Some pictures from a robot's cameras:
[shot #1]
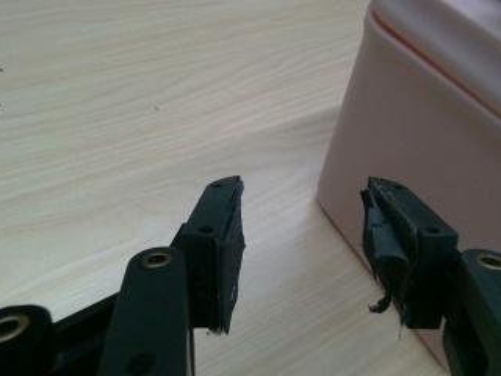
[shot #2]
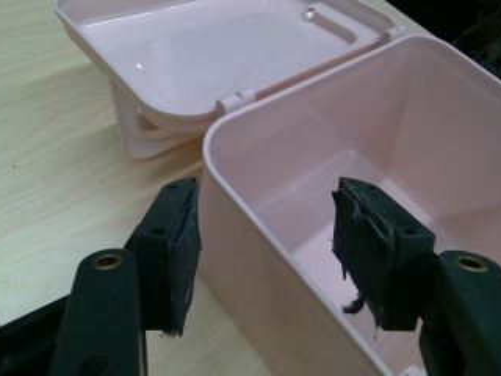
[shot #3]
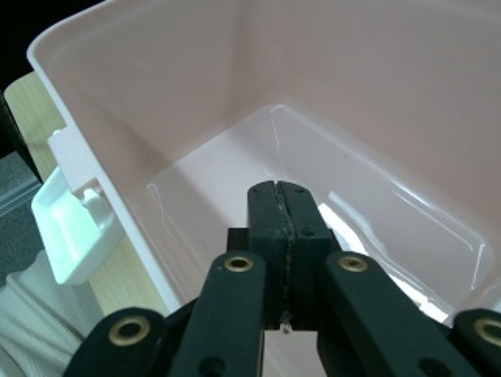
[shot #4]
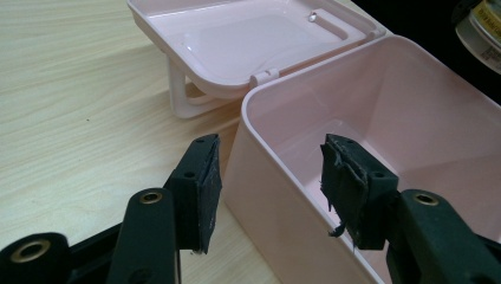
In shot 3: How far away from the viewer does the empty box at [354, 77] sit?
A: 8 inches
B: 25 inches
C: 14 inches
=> A
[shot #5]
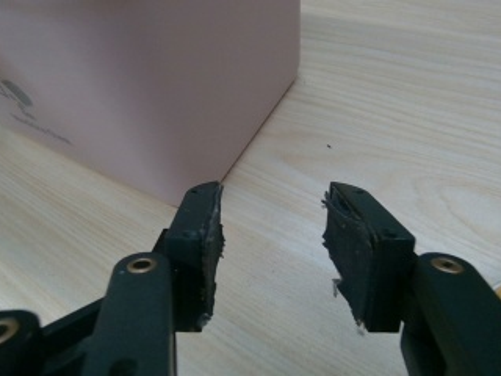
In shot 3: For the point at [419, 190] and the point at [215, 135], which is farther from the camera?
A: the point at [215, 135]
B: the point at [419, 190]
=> A
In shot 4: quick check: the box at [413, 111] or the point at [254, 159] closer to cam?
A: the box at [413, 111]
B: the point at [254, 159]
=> B
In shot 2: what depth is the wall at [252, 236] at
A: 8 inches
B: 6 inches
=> B
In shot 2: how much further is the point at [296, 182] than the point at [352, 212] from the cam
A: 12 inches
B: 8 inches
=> B
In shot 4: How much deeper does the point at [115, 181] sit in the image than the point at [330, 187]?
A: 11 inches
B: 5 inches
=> B
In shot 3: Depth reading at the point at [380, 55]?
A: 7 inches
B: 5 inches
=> A
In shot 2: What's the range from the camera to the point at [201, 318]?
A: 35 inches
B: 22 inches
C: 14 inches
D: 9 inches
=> D
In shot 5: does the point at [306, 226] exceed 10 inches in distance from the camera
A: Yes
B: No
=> B
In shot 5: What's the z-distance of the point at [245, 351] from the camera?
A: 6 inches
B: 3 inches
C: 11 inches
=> A
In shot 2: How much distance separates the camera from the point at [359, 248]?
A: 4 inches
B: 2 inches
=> A
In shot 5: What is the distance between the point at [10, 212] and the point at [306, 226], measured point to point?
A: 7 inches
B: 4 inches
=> A
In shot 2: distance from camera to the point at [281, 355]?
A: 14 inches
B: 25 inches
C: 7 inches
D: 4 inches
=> C
